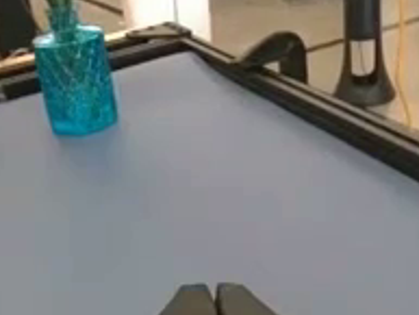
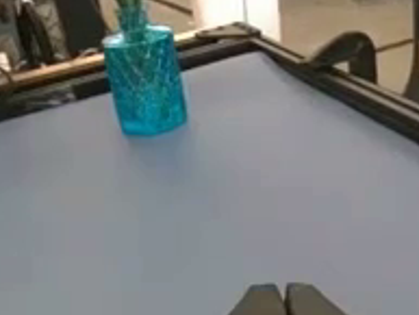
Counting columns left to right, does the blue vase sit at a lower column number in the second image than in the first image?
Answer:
No.
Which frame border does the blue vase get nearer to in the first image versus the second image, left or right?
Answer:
Left.
